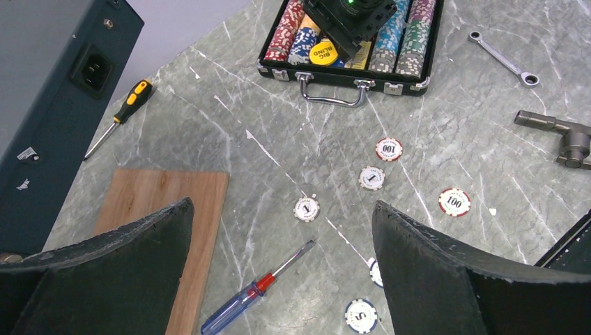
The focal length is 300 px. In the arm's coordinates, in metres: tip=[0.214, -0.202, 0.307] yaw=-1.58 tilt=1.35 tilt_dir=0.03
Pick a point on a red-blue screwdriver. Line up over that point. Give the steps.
Red-blue screwdriver: pixel (228, 312)
Where the gripper would land: (330, 277)
Offset right in the picture ≈ -0.137 m
Offset up in the picture ≈ -0.043 m
Picture right, in the arm's axes = (cos(yaw), sin(yaw)) = (cos(-1.58), sin(-1.58)) = (-0.009, -1.000)
Picture up, in the arm's axes = (-sin(yaw), cos(yaw)) = (1.000, -0.009)
Move = offset right * picture right + offset up * picture up = -0.137 * (-0.009, -1.000) + (-0.043) * (1.000, -0.009) = (-0.042, 0.137) m
New position = tip + move = (0.214, -0.202) + (-0.042, 0.137) = (0.172, -0.065) m
Distance to move = sqrt((-0.042)^2 + 0.137^2) = 0.143 m
Lined up already (within 0.02 m)? 0.143 >= 0.02, so no
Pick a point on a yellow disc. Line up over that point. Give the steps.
Yellow disc: pixel (323, 52)
Where the gripper would land: (330, 277)
Offset right in the picture ≈ 0.009 m (as if seen from straight overhead; perspective puts the point's pixel left of the landing spot)
Offset up in the picture ≈ 0.362 m
Picture right, in the arm's axes = (cos(yaw), sin(yaw)) = (cos(-1.58), sin(-1.58)) = (-0.009, -1.000)
Picture up, in the arm's axes = (-sin(yaw), cos(yaw)) = (1.000, -0.009)
Move = offset right * picture right + offset up * picture up = 0.009 * (-0.009, -1.000) + 0.362 * (1.000, -0.009) = (0.362, -0.012) m
New position = tip + move = (0.214, -0.202) + (0.362, -0.012) = (0.576, -0.214) m
Distance to move = sqrt(0.362^2 + (-0.012)^2) = 0.362 m
Lined up already (within 0.02 m)? 0.362 >= 0.02, so no
